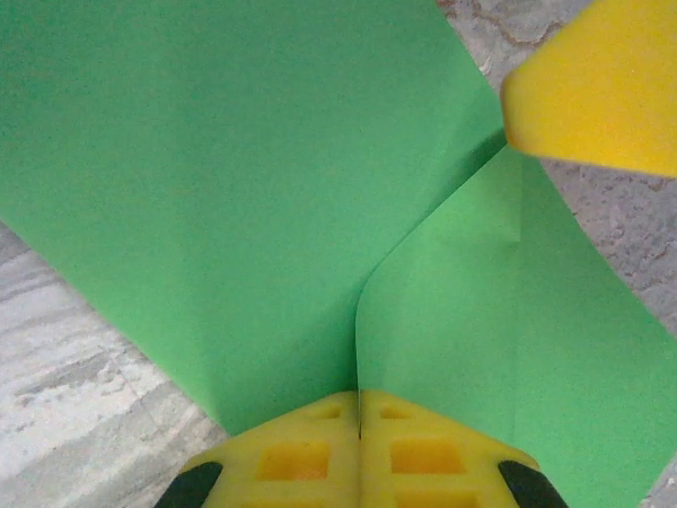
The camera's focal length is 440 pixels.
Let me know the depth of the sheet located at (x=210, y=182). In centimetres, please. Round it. 9 centimetres.
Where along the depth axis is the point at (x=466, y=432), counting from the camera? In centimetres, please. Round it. 7 centimetres.
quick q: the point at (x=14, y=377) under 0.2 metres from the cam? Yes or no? Yes.
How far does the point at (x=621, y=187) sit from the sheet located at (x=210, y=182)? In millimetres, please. 115 millimetres.
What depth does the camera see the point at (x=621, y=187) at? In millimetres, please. 126 millimetres.
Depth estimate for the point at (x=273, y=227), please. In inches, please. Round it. 4 inches.
